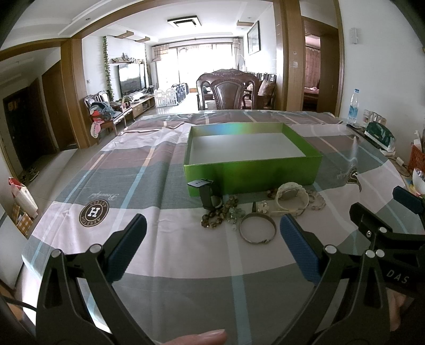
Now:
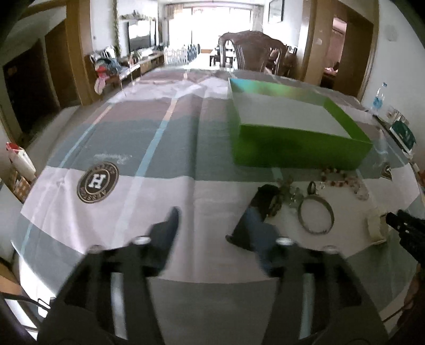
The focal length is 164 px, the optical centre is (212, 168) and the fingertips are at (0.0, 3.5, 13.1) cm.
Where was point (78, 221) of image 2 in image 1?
[79, 239]
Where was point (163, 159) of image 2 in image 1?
[140, 196]
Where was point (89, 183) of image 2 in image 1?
[88, 213]
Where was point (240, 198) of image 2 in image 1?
[192, 219]
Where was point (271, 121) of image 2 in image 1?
[221, 157]
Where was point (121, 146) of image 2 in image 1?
[111, 187]
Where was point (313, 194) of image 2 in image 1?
[255, 212]
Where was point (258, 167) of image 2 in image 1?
[209, 196]
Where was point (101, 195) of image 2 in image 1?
[97, 221]
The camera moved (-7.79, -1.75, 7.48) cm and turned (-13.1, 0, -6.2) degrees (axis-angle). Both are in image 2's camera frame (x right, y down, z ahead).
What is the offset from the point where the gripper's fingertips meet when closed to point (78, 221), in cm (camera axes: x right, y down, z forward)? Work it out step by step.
Match in image 1: (79, 239)
Lens distortion: too large to triangulate
Depth by eye ≈ 16.2 cm
Right of the camera ≈ -18.8 cm
Down from the camera ≈ 7.5 cm
From the fingertips = (right, down, depth) − fingertips = (-18.8, 7.5, 16.2) − (0.0, 3.5, 13.1) = (-18.8, 4.0, 3.1) cm
Is that point where the fingertips would close? no
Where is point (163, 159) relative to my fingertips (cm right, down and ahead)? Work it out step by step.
Match in image 1: (140, 196)
Lens distortion: too large to triangulate
Depth by eye ≈ 24.9 cm
Right of the camera ≈ -7.7 cm
Down from the camera ≈ -1.4 cm
From the fingertips = (right, down, depth) − fingertips = (-7.7, -1.4, 24.9) − (0.0, 3.5, 13.1) = (-7.7, -4.9, 11.8) cm
Is that point where the fingertips would close? no
